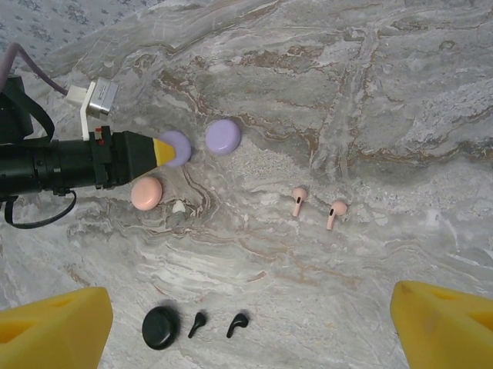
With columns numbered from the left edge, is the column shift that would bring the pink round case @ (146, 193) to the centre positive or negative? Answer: Positive.
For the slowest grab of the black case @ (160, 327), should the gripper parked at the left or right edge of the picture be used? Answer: Right.
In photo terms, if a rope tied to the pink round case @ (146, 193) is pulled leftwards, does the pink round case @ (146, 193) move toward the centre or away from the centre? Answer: Away from the centre.
